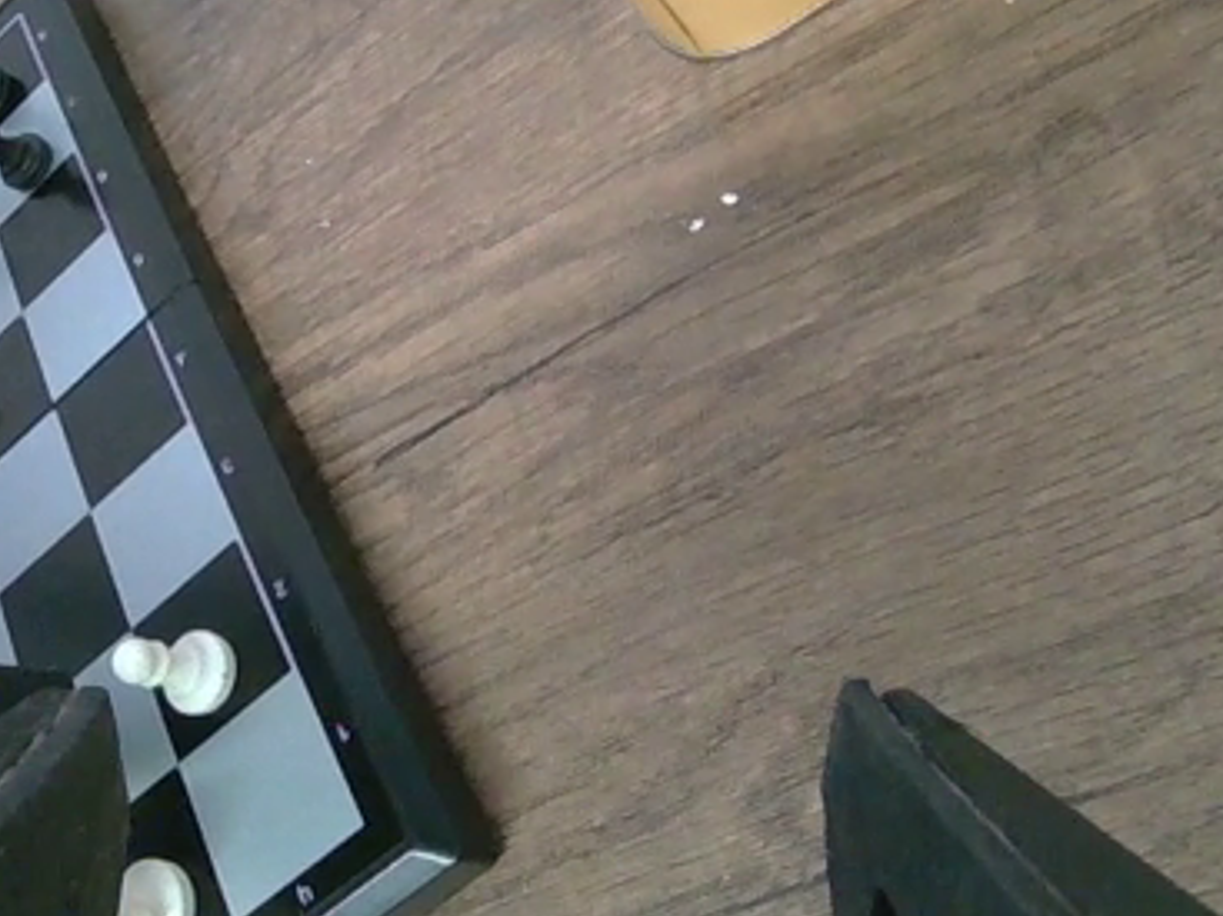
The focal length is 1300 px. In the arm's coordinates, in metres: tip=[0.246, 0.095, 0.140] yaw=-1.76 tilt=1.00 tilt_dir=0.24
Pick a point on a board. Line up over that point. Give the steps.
Board: pixel (74, 471)
Where the gripper would land: (940, 840)
Error right in the picture ~ -0.176 m
Error up in the picture ~ 0.081 m
Picture right, in the arm's axes = (cos(yaw), sin(yaw)) = (cos(-1.76), sin(-1.76)) = (-0.188, -0.982)
Picture up, in the arm's axes = (-sin(yaw), cos(yaw)) = (0.982, -0.188)
Move = error right * picture right + error up * picture up = -0.176 * (-0.188, -0.982) + 0.081 * (0.982, -0.188) = (0.113, 0.158) m
New position = tip + move = (0.246, 0.095) + (0.113, 0.158) = (0.359, 0.253) m
Length of the move = sqrt(0.113**2 + 0.158**2) = 0.194 m
Lined up before the move (within 0.02 m)? 0.194 >= 0.02, so no
